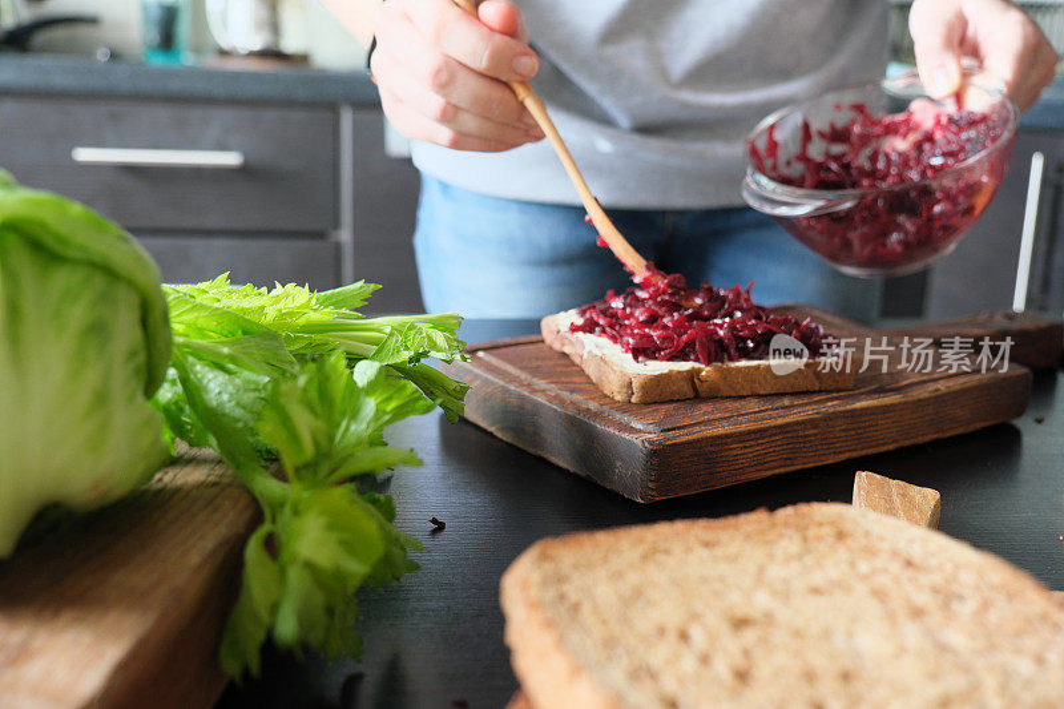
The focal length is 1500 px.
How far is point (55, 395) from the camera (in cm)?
48.9
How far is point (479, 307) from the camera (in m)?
0.97
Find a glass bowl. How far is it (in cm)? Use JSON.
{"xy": [891, 208], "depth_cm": 77.1}
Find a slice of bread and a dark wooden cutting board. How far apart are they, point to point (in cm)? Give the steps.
Slice of bread: at (686, 374), depth ≈ 70.5 cm
Dark wooden cutting board: at (726, 428), depth ≈ 65.7 cm
Difference across the image ≈ 2.7 cm
Depth difference = 70.5 - 65.7 = 4.8 cm
Straight-line distance = sqrt(difference across the image^2 + depth difference^2) = sqrt(2.7^2 + 4.8^2) = 5.5 cm
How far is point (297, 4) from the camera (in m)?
1.68
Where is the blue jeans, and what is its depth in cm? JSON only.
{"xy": [581, 273], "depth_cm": 93.5}
